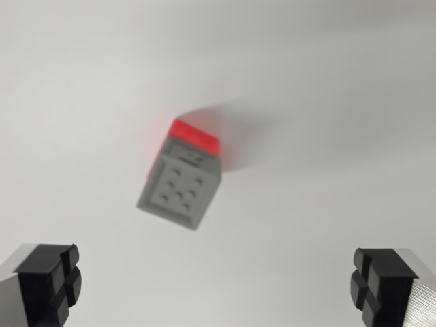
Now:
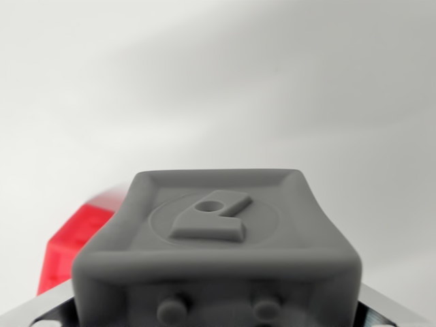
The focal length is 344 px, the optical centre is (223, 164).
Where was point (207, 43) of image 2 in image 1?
[278, 22]
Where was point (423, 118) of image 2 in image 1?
[403, 92]
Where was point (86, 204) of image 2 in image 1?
[177, 118]
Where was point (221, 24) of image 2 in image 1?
[290, 11]
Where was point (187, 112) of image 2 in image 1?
[256, 65]
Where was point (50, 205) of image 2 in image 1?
[152, 116]
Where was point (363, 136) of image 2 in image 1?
[364, 98]
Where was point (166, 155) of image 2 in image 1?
[237, 93]
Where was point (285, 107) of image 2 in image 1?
[319, 71]
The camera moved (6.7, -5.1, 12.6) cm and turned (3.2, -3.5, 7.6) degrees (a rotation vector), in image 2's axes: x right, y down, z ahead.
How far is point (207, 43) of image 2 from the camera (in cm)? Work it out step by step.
Match in image 1: (278, 22)
Lens distortion: small
With the camera's turn undone = (278, 22) rotated by (-3.2, 3.5, -7.6) degrees = (280, 35)
Disparity in x = 280 − 207 = 73 px
Pixels from centre = 280 − 223 = 57 px
Depth = (focal length × move right − pixels from centre × move ahead) ÷ disparity = (344 × 6.7 − 57 × 12.6) ÷ 73 = (2304.8 − 718.2) ÷ 73 = 1586.6 ÷ 73 = 21.7 cm
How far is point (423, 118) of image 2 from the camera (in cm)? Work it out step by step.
Match in image 1: (403, 92)
Lens distortion: small
With the camera's turn undone = (403, 92) rotated by (-3.2, 3.5, -7.6) degrees = (418, 85)
Disparity in y = 85 − 118 = -33 px
Pixels from centre = 85 − 164 = -79 px
Depth = (focal length × move down − pixels from centre × move ahead) ÷ disparity = (344 × (-5.1) − (-79) × 12.6) ÷ (-33) = (-1754.4 − (-995.4)) ÷ (-33) = -759 ÷ (-33) = 23.0 cm
